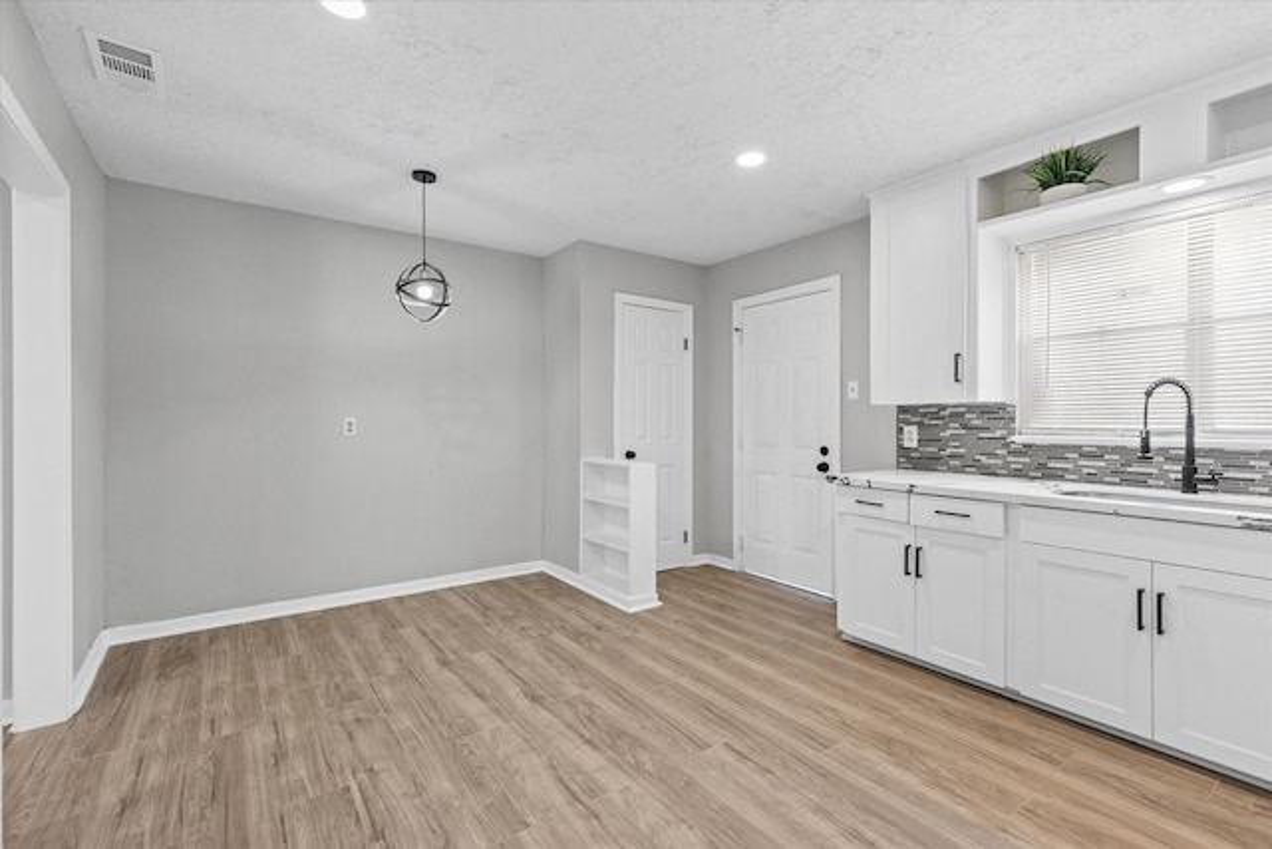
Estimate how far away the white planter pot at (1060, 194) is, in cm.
281.2
